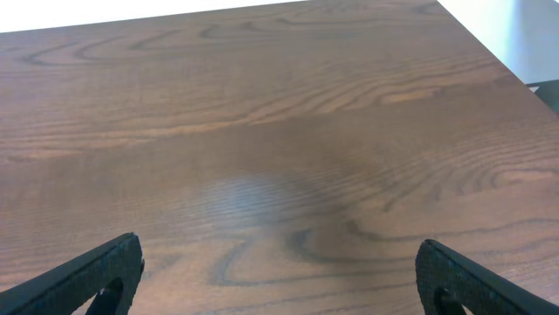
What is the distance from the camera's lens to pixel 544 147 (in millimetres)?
421

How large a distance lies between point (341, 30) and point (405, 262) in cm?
46.2

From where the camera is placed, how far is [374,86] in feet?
1.617

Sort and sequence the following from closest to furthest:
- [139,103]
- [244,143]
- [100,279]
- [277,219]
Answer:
[100,279]
[277,219]
[244,143]
[139,103]

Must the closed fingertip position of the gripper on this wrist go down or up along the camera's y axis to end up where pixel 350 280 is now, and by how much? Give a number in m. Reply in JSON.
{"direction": "down", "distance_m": 0.104}

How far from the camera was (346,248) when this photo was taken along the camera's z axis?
0.337 m

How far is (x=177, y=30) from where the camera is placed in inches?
22.95

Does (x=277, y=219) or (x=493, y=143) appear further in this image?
(x=493, y=143)

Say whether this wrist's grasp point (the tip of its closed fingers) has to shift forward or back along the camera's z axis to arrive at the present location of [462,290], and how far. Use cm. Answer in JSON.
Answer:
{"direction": "back", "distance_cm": 2.3}

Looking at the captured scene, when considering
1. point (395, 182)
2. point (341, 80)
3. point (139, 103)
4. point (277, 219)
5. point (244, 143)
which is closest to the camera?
point (277, 219)

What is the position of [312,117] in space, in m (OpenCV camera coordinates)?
(0.056, -0.061, 0.450)

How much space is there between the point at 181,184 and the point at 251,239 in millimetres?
124

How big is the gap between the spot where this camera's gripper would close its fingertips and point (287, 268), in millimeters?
247

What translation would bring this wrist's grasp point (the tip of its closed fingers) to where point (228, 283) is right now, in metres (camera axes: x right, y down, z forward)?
(-0.054, 0.107, 0.218)

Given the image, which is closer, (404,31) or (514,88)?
(514,88)

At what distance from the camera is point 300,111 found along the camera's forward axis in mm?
458

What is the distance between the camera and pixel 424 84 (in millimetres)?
496

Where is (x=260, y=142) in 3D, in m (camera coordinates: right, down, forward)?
(-0.024, -0.021, 0.423)

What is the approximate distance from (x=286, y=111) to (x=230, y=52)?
0.186 meters

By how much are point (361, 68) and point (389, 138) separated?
162 millimetres

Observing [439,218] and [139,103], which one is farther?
[139,103]

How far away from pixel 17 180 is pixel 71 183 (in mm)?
75

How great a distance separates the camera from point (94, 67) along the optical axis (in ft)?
1.693

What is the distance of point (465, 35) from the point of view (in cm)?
57.9

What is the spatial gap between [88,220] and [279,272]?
0.808ft

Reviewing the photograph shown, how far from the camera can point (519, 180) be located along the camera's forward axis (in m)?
0.389

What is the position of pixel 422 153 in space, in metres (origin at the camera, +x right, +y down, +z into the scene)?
(0.213, -0.004, 0.413)
